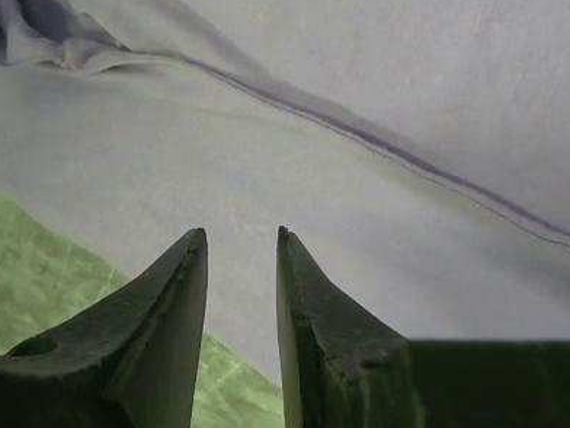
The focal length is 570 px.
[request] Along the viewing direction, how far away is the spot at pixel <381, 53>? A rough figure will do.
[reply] In this image, the depth of the spot at pixel <381, 53> is roughly 0.19 m.
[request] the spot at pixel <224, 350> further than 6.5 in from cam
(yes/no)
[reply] yes
